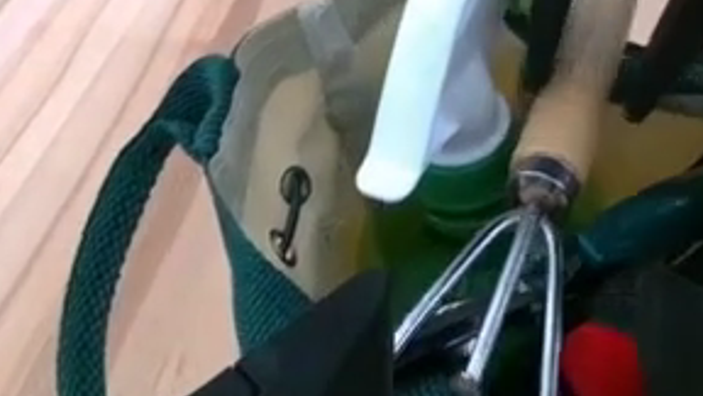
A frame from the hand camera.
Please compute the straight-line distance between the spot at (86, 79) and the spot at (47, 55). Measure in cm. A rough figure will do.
around 3 cm
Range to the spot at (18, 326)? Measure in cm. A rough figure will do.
around 31 cm
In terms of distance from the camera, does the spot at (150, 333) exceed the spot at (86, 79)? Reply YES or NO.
NO
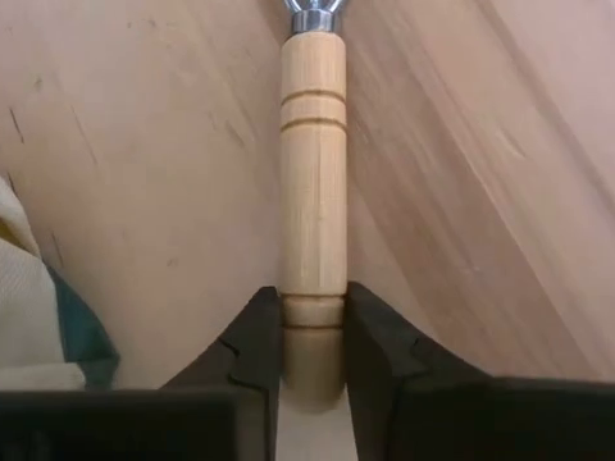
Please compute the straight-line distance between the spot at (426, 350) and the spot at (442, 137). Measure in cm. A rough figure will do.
around 6 cm
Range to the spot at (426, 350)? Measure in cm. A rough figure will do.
around 7 cm
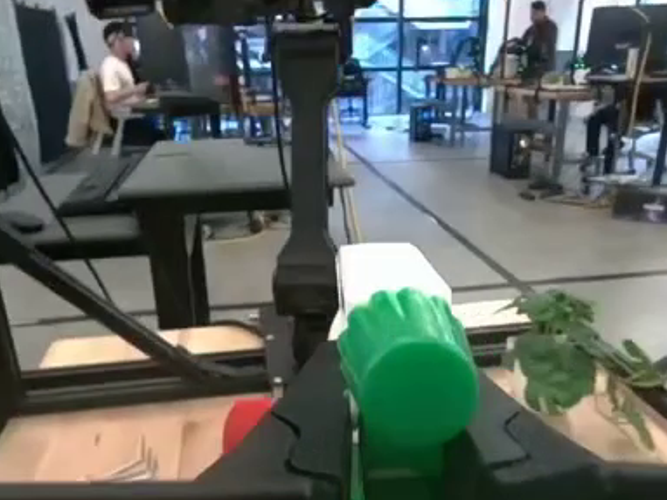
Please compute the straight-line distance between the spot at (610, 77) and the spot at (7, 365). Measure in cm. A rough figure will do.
around 451 cm
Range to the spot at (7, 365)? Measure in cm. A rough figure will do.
around 60 cm
